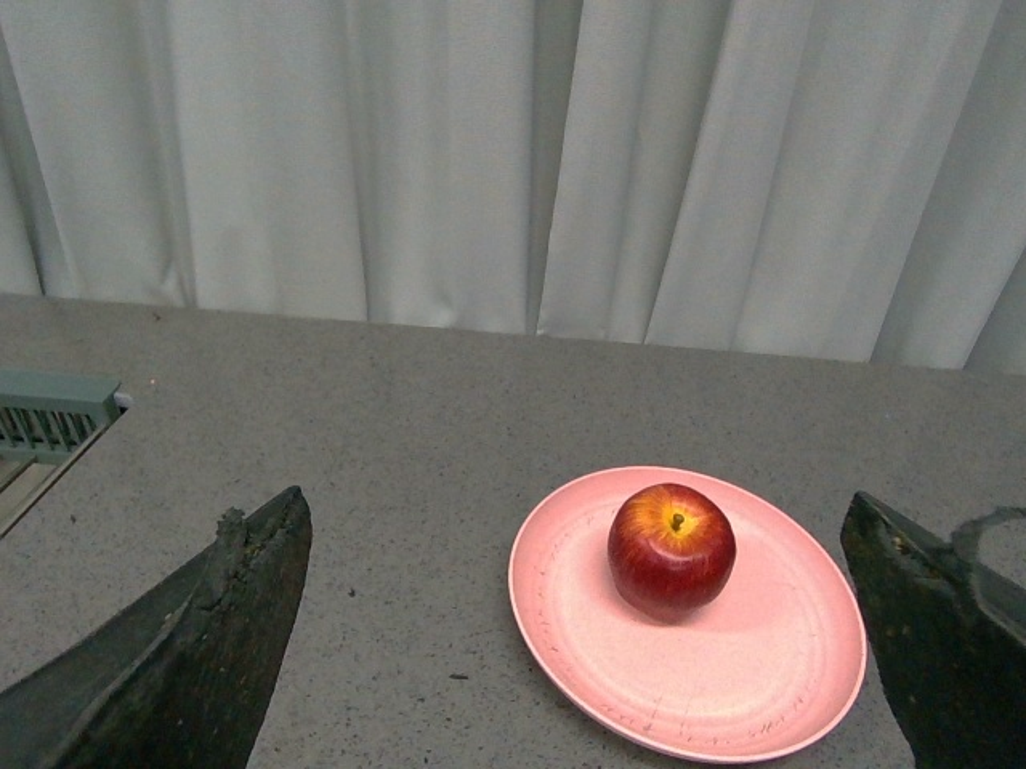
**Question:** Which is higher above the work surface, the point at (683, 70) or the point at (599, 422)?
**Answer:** The point at (683, 70).

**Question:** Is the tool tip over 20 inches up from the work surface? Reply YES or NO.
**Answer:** NO.

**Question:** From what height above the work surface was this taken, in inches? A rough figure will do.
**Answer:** 14 inches.

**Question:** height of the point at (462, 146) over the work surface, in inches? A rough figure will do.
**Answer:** 8 inches.

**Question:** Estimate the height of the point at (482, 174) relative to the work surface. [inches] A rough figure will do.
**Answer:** 7 inches.

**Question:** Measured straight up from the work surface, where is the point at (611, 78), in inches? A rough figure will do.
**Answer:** 11 inches.

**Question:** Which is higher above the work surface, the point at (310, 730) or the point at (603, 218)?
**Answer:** The point at (603, 218).

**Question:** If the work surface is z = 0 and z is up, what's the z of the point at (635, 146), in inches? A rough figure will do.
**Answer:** 9 inches.

